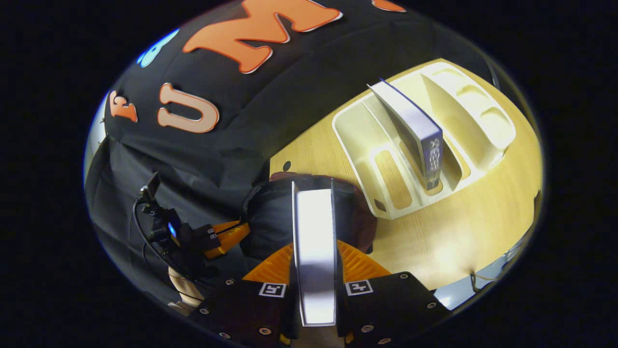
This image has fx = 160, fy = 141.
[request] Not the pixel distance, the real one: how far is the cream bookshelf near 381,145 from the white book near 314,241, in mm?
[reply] 383 millimeters
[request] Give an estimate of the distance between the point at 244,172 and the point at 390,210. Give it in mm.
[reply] 738 millimeters
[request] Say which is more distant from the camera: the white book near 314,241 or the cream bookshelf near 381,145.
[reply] the cream bookshelf
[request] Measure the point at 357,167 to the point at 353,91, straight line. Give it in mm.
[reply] 416 millimeters
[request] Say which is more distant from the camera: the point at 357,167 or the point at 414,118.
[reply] the point at 357,167
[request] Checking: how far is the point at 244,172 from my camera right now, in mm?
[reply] 810 millimeters
